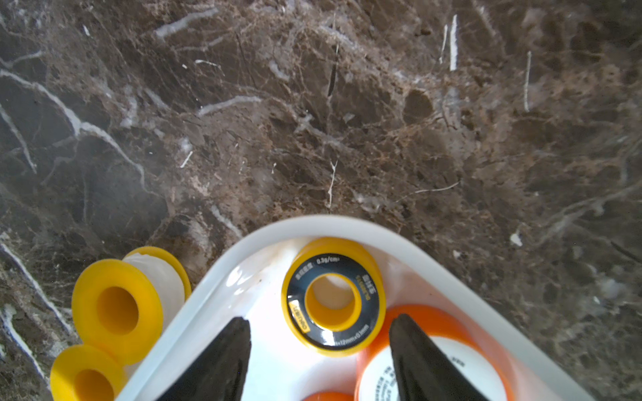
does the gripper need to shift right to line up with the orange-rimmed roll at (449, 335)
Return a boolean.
True
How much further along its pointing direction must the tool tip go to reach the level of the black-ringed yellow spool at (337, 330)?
0.5in
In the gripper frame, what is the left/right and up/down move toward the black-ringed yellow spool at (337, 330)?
0.3in to the right and 0.8in down
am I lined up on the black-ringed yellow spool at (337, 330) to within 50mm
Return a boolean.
True
